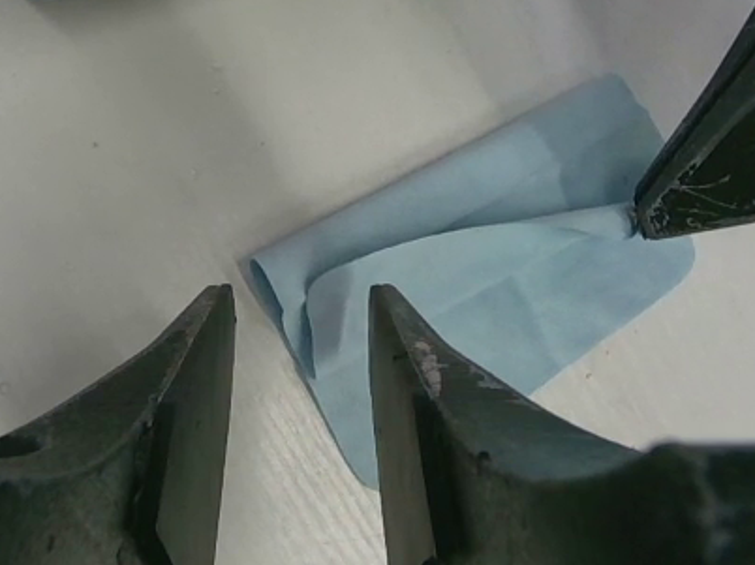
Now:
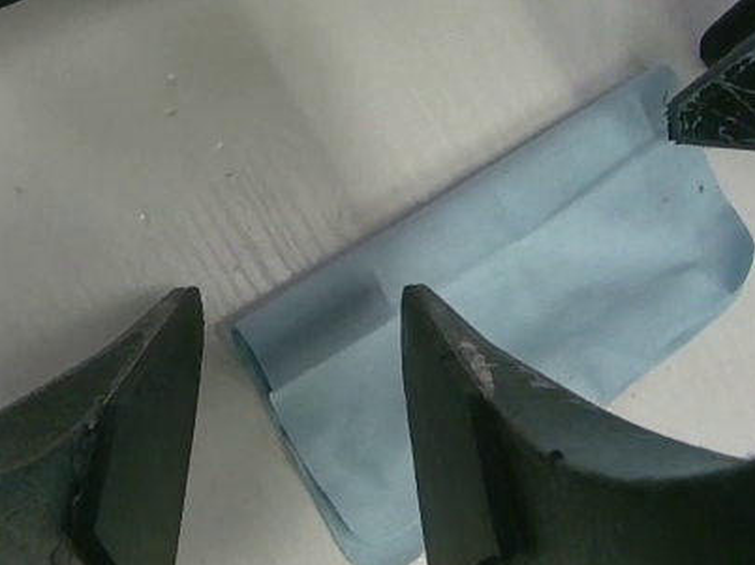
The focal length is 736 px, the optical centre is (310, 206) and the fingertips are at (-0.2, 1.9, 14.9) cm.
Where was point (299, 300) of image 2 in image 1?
[309, 240]
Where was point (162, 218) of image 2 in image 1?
[208, 174]
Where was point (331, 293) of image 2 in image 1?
[337, 237]
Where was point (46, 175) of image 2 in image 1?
[116, 136]
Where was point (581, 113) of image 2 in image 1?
[540, 110]
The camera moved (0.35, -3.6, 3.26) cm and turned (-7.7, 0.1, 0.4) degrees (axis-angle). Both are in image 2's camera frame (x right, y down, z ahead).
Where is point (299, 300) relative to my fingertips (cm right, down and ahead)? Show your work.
In image 1: (309, 240)
Lens distortion: small
Without the rotation = (309, 240) rotated by (7.7, -0.1, -0.4) degrees = (308, 141)
Shift in y = 141 - 300 = -159 px
Pixels from centre = 141 - 206 = -65 px
Depth = (focal length × move down - pixels from centre × move ahead) / shift = (736 × (-3.6) - (-65) × 3.26) / (-159) = (-2649.6 - (-211.9)) / (-159) = -2437.7 / (-159) = 15.3 cm
Right of the camera = (x - centre x) × depth / focal length = (299 - 310) × 15.3 / 736 = -0.2 cm
Down from the camera = (y - centre y) × depth / focal length = (300 - 206) × 15.3 / 736 = 2.0 cm
From the fingertips = (right, down, depth) - fingertips = (-0.2, 2.0, 15.3) - (-0.2, 1.9, 14.9) = (0.0, 0.1, 0.4) cm
Is that point where the fingertips would close? yes
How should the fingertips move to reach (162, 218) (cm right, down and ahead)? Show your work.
In image 1: (208, 174)
Lens distortion: small
Without the rotation = (208, 174) rotated by (7.7, -0.1, -0.4) degrees = (205, 74)
Shift in y = 74 - 218 = -144 px
Pixels from centre = 74 - 206 = -132 px
Depth = (focal length × move down - pixels from centre × move ahead) / shift = (736 × (-3.6) - (-132) × 3.26) / (-144) = (-2649.6 - (-430.32)) / (-144) = -2219.28 / (-144) = 15.4 cm
Right of the camera = (x - centre x) × depth / focal length = (162 - 310) × 15.4 / 736 = -3.1 cm
Down from the camera = (y - centre y) × depth / focal length = (218 - 206) × 15.4 / 736 = 0.3 cm
From the fingertips = (right, down, depth) - fingertips = (-3.1, 0.3, 15.4) - (-0.2, 1.9, 14.9) = (-2.9, -1.6, 0.5) cm
Is that point where the fingertips would close? no
